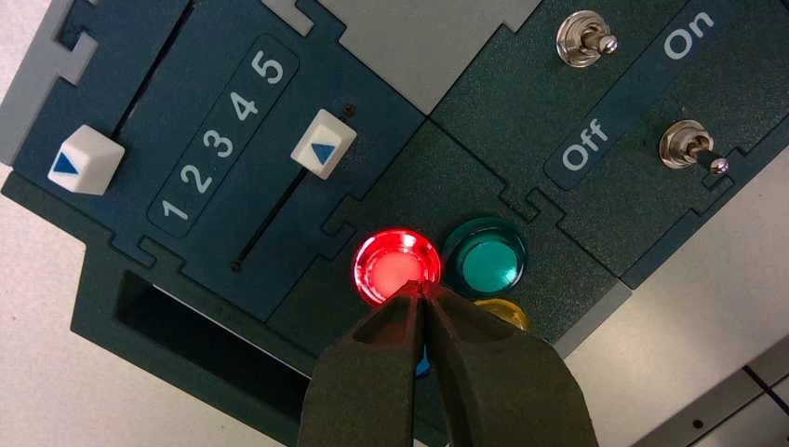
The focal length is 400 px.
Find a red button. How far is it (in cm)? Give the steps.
Position in the image: (395, 258)
Edges: (354, 278), (433, 247)
Apparent size = √((433 − 354)² + (278 − 247)²) = 85 px
Actual size ≈ 3.1 cm
Distance from the camera = focal length × actual size ÷ apparent size = 400 × 3.1 ÷ 85 = 14.6 cm
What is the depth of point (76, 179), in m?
0.124
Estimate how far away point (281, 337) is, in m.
0.162
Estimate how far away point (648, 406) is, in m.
0.283
